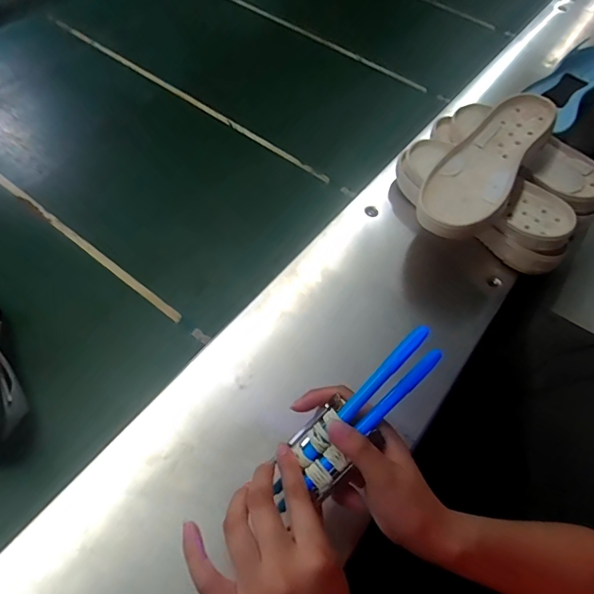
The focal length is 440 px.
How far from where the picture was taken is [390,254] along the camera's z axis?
598mm

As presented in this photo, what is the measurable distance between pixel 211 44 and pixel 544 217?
2.425ft

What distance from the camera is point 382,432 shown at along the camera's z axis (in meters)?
0.32

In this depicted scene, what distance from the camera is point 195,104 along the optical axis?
0.74 metres

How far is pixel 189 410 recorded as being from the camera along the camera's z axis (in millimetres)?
438

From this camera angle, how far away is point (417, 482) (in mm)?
309

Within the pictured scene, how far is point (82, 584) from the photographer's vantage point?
35.5 centimetres

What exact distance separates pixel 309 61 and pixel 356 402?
0.78 m

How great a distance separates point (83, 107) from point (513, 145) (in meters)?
0.66

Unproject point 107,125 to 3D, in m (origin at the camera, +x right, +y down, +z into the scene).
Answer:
(-0.309, -0.281, 0.715)

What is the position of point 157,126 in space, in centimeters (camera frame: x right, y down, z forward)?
(-22.5, -27.5, 70.5)

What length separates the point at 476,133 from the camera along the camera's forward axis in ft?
1.89

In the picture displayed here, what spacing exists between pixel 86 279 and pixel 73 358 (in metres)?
0.10

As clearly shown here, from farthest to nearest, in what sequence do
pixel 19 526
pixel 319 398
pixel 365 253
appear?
1. pixel 365 253
2. pixel 19 526
3. pixel 319 398

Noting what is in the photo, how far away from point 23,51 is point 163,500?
80.9 cm

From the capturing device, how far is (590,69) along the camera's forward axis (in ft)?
2.48

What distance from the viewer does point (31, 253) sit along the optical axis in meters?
0.56

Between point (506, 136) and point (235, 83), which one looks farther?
point (235, 83)

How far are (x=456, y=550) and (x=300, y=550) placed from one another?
123mm

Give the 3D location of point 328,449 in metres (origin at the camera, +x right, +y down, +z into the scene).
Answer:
(0.022, 0.108, 0.309)

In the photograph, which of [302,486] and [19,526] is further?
[19,526]

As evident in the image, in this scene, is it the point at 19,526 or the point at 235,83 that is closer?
the point at 19,526

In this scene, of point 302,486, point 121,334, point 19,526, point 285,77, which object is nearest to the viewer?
point 302,486
